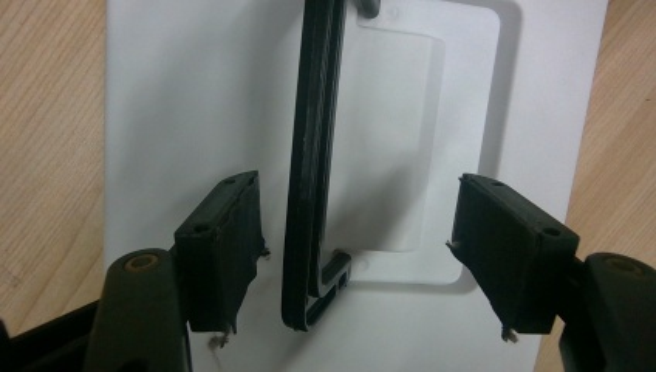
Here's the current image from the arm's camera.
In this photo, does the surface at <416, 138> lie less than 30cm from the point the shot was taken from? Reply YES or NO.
YES

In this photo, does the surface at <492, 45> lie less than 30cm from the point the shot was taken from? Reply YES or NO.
YES

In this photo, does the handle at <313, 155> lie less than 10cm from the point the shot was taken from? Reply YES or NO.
YES

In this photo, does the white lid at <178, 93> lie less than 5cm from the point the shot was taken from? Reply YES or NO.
NO

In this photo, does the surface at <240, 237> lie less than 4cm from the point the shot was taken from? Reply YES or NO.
NO

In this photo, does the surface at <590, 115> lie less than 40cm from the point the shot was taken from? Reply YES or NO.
YES

